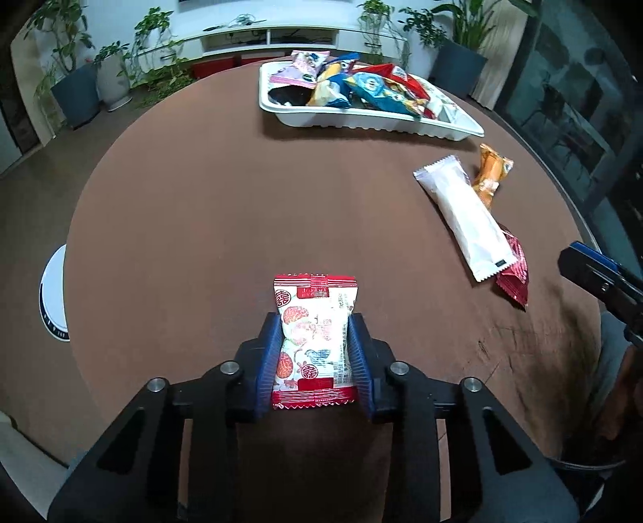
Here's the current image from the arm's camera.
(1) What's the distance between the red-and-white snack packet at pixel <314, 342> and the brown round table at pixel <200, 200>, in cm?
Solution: 14.4cm
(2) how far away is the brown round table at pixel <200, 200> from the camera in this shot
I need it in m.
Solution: 0.182m
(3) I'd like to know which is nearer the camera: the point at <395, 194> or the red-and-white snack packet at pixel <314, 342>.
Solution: the red-and-white snack packet at pixel <314, 342>
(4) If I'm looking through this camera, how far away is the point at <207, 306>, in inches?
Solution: 5.5in
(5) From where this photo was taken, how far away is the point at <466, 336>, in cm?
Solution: 13.9cm
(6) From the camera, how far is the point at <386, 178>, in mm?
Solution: 209mm
